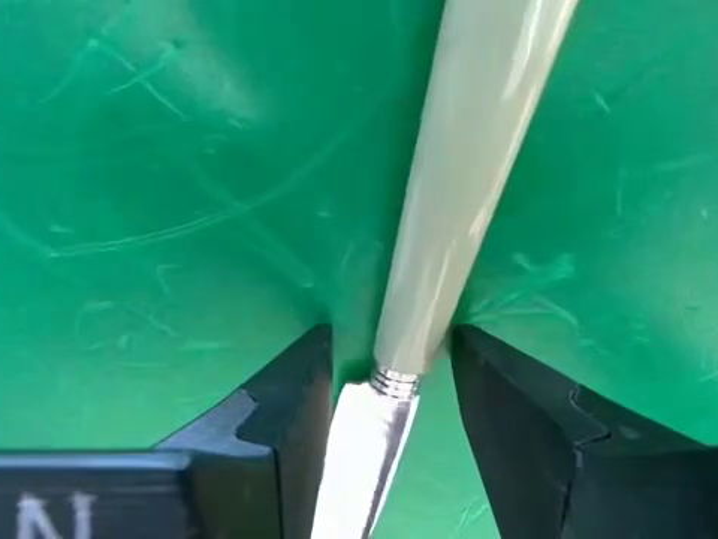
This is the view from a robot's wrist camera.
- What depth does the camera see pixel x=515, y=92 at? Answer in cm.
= 8.2
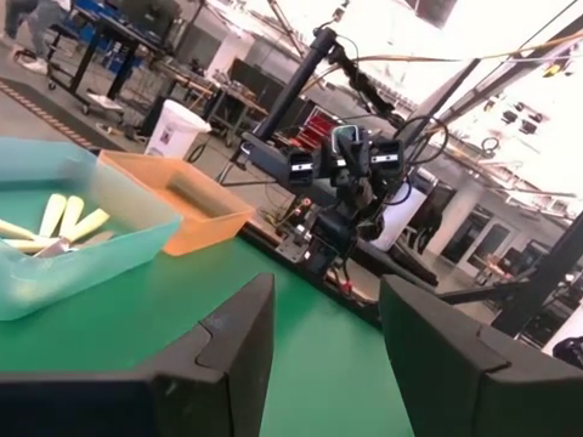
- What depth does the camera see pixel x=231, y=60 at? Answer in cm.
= 434.7
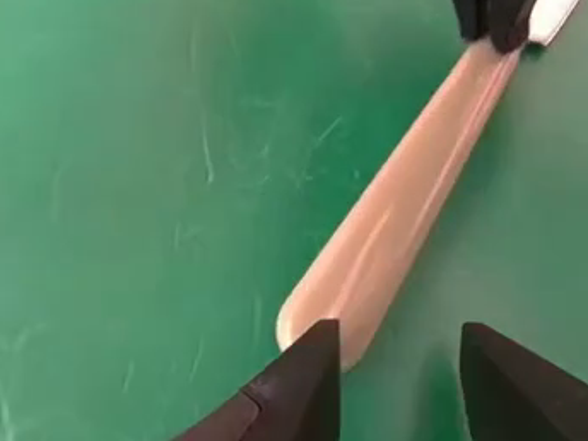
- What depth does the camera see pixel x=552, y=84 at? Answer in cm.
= 14.0
